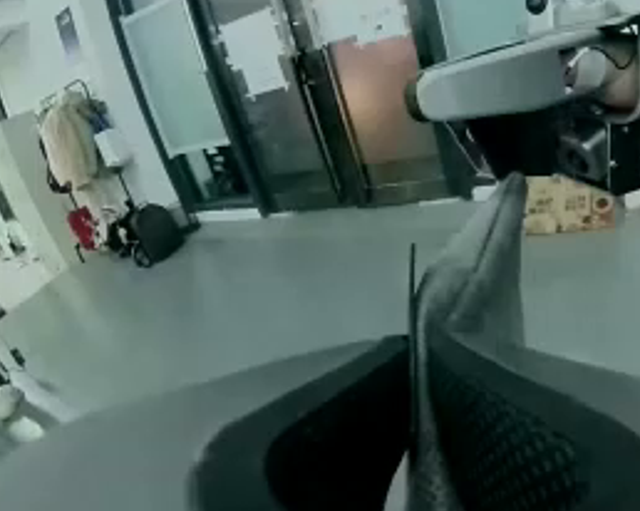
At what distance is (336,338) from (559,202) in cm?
124.8

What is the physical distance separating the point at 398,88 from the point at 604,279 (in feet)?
5.097

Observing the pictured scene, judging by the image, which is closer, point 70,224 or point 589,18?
point 589,18

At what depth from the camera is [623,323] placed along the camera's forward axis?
45.64 inches

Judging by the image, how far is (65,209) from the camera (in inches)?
148.03

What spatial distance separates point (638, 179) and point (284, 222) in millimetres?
2804

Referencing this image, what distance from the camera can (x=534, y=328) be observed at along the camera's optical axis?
4.403 feet

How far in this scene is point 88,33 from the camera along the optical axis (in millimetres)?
2567

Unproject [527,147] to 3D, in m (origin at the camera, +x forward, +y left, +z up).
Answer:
(0.208, -0.131, 0.065)

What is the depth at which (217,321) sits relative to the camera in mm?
2158

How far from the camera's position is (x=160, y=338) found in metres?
2.186

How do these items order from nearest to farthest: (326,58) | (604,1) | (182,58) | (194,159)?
1. (604,1)
2. (326,58)
3. (182,58)
4. (194,159)

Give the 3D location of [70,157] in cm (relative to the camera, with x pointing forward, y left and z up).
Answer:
(271.4, 195.3, 64.4)

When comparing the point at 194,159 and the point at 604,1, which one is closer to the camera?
the point at 604,1

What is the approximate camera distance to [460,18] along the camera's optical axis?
1671mm

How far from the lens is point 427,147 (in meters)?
2.224

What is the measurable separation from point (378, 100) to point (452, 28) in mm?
646

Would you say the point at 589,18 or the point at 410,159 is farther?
the point at 410,159

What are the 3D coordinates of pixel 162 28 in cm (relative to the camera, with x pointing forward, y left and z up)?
(260.2, 133.2, 168.7)

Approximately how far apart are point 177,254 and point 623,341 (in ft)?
9.720

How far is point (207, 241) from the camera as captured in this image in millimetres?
3097

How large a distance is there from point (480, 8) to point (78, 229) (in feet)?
12.588

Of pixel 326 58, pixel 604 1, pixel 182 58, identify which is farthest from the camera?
pixel 182 58
